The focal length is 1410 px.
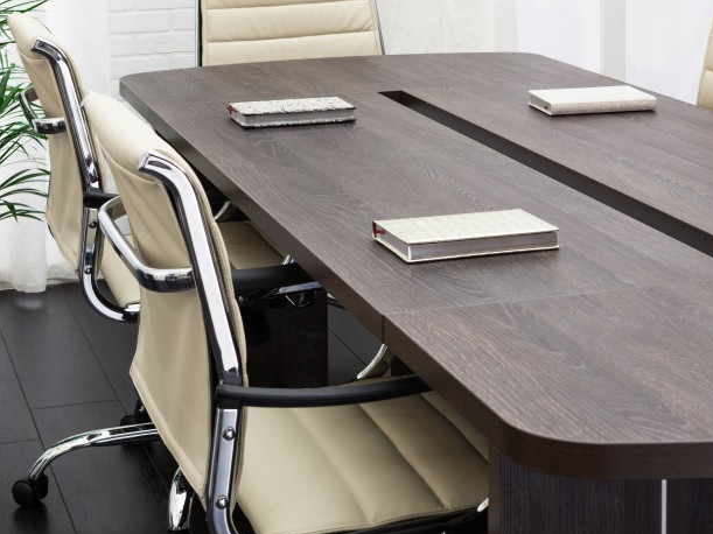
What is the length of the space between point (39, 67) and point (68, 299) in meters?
1.69

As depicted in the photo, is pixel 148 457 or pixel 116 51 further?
pixel 116 51

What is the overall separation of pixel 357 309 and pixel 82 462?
150 cm

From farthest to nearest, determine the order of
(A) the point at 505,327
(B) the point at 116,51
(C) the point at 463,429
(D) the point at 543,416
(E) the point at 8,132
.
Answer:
(B) the point at 116,51, (E) the point at 8,132, (C) the point at 463,429, (A) the point at 505,327, (D) the point at 543,416

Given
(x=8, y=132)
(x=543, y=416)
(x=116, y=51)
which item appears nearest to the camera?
(x=543, y=416)

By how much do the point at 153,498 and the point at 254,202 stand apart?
2.91ft

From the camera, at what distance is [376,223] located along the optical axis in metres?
1.93

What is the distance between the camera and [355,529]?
5.41 feet

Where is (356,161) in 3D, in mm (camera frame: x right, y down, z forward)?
(0, -183, 2450)

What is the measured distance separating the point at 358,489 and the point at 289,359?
132cm

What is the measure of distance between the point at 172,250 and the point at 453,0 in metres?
3.08

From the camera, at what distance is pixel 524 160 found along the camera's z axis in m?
2.50

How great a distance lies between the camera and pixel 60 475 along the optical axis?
2952mm

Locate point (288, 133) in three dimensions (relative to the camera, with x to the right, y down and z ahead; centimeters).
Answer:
(-13, -26, 271)

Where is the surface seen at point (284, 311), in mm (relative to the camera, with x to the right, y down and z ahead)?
(-153, 95, 2983)

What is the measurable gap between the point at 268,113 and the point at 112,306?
50 cm

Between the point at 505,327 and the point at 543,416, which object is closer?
the point at 543,416

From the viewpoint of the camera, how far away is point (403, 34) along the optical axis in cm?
456

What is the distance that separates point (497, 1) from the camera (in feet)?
15.1

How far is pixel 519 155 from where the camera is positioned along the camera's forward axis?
8.32 feet

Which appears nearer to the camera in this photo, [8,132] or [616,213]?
[616,213]

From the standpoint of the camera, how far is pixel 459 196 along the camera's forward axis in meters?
2.20

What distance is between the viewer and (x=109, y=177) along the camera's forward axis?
14.1 ft
